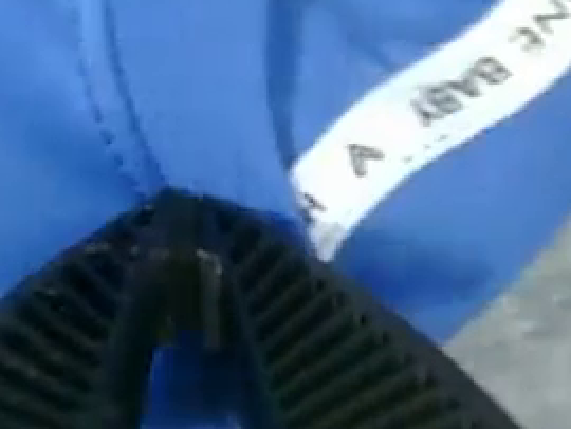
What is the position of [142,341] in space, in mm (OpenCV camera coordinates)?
(-16, 14, 112)

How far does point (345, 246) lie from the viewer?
0.404ft

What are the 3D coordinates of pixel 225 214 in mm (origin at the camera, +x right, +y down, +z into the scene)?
(-8, 0, 121)

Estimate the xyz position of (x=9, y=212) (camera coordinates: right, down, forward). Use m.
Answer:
(-0.035, 0.000, 0.123)

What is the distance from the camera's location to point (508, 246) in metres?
0.12

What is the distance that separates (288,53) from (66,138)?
3.0cm

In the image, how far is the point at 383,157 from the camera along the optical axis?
0.12 meters

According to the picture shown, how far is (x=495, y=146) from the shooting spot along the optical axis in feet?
0.39

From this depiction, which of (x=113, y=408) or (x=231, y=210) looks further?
(x=231, y=210)

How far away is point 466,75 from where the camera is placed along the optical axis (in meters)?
0.11

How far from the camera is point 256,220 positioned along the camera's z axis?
12.0 cm

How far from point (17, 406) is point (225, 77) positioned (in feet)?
0.14

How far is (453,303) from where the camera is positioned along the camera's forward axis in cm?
12.8

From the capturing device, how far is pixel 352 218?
12.2 cm

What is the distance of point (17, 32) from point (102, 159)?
0.062ft

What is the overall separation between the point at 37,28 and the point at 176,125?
0.067 feet

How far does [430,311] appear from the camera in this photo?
0.422 ft

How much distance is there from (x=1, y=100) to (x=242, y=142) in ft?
0.10
